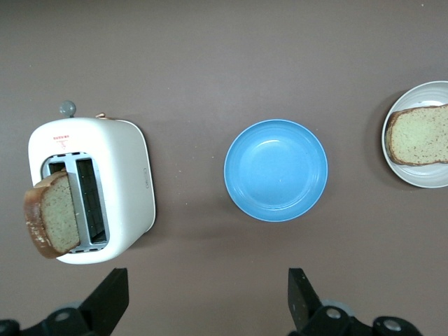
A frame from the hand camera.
The longest measurement of the tan bread slice at (49, 208) is around 10.3 centimetres.
The camera is separated from the white toaster at (101, 152) by 39.2 centimetres.
Measured across, the blue plate at (276, 166) comes to 19.8 centimetres.
Between the tan bread slice at (49, 208) and the blue plate at (276, 166), the one lying at greater depth is the blue plate.
Measured in 3D, the distance from the blue plate at (276, 166) to the white toaster at (101, 152) is 31.6 centimetres.
Side to side, the width of the tan bread slice at (49, 208) is about 6.9 centimetres.
